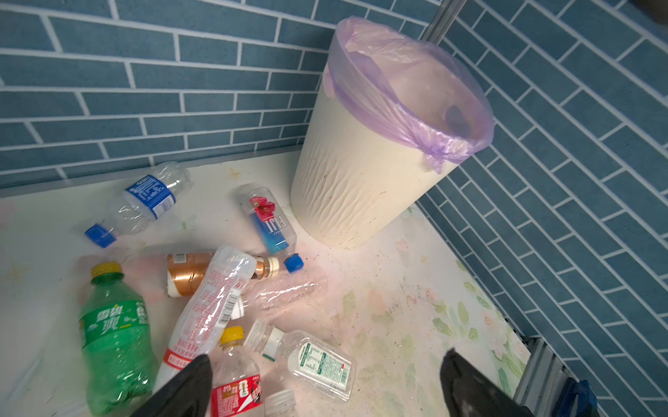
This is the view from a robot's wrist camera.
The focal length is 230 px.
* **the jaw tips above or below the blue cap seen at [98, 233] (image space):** below
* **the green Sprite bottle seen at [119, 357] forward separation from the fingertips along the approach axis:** 11.1 centimeters
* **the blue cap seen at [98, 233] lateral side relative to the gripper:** left
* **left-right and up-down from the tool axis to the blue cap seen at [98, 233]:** 30.9 centimeters left, 6.3 centimeters down
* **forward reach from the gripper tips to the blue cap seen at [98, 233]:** 22.7 centimeters
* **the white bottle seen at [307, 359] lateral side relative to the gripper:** left
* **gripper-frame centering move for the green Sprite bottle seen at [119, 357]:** 22.3 centimeters left, 14.4 centimeters down
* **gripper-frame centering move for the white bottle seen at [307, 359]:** 2.2 centimeters left, 21.2 centimeters down
